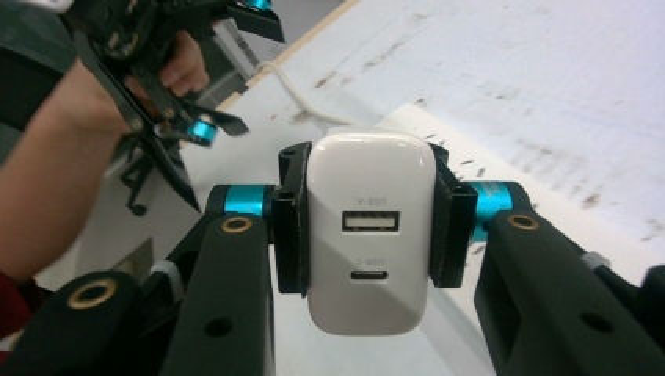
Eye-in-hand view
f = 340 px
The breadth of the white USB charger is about 3.2 cm.
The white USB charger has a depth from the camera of 9.1 cm.
